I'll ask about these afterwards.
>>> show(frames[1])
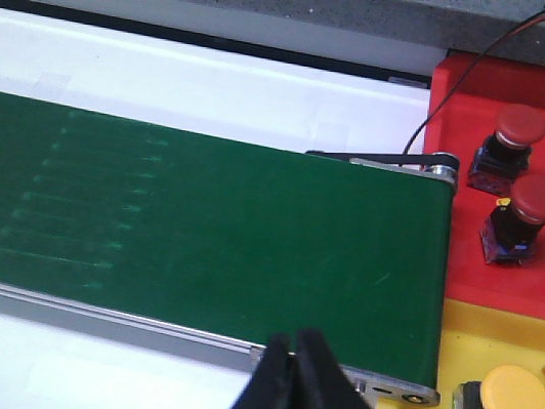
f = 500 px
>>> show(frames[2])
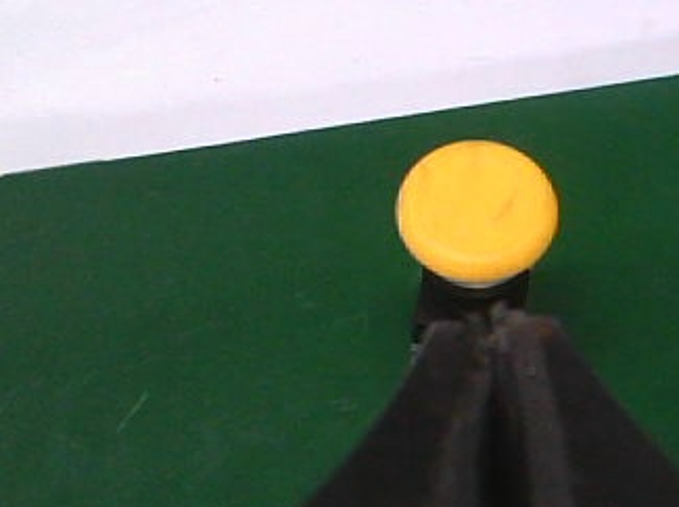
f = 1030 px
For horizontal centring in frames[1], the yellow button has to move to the left.
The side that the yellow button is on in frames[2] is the right.
